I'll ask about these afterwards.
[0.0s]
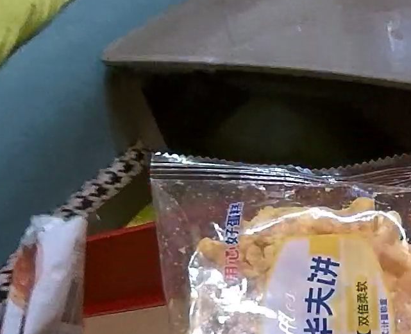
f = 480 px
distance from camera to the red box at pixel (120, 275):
33 cm
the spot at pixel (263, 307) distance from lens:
12 cm
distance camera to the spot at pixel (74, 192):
38 cm
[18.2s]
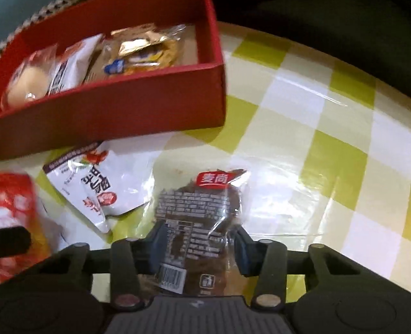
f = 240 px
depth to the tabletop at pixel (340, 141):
18 cm
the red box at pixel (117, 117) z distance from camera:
18 cm
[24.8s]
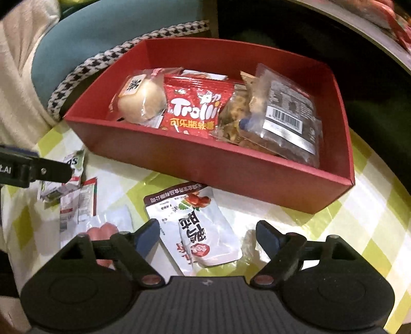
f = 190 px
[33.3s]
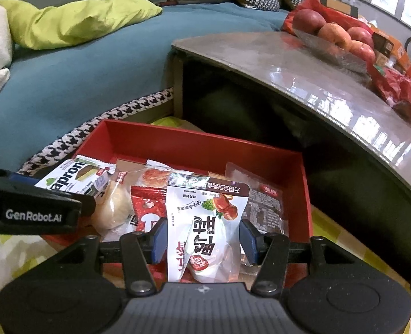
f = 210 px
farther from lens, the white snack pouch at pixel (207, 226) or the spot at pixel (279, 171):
the spot at pixel (279, 171)
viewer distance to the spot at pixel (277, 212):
23 cm
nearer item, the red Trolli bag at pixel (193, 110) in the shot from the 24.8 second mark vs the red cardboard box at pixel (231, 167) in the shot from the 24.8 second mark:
the red cardboard box
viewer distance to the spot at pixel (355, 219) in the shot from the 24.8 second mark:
16 cm
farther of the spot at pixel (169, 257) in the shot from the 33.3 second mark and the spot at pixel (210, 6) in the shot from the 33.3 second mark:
the spot at pixel (210, 6) in the shot from the 33.3 second mark
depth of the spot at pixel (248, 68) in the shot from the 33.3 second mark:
25 cm
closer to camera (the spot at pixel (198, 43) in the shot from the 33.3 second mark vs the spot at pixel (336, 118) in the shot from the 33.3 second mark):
the spot at pixel (336, 118) in the shot from the 33.3 second mark
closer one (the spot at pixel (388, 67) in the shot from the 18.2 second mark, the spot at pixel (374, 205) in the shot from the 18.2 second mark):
the spot at pixel (374, 205) in the shot from the 18.2 second mark
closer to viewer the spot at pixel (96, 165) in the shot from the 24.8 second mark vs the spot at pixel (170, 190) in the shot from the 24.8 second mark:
the spot at pixel (170, 190) in the shot from the 24.8 second mark
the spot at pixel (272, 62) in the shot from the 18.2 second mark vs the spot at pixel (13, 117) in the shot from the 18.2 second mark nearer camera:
the spot at pixel (13, 117) in the shot from the 18.2 second mark
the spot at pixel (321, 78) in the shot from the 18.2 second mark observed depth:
22 cm
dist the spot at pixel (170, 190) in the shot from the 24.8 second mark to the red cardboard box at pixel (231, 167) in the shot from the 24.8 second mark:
7 cm
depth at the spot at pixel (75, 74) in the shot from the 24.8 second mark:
19 cm
